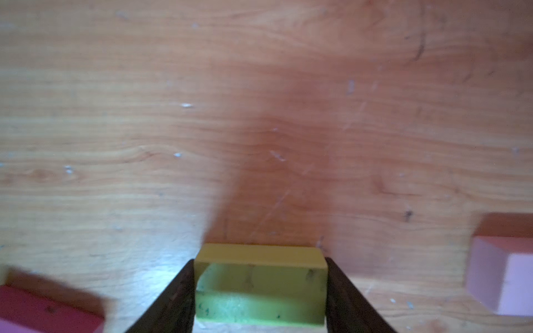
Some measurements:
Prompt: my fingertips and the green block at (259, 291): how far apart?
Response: Roughly 1.4 centimetres.

